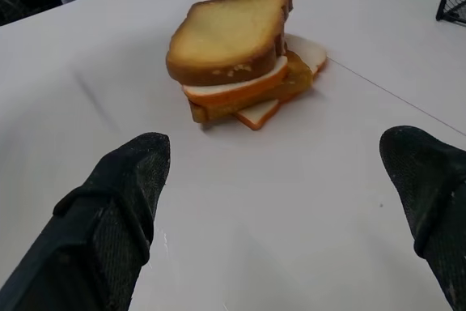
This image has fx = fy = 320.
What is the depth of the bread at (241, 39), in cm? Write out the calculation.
True size ≈ 10.7 cm
Edges: (169, 48), (281, 35)
Apparent size = √((281 - 169)² + (48 - 35)²) = 113 px
Distance = focal length · true size / apparent size = 320 · 10.7 / 113 = 30.3 cm
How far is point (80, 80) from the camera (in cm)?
38.8
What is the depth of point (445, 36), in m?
0.354
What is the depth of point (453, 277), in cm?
6.9
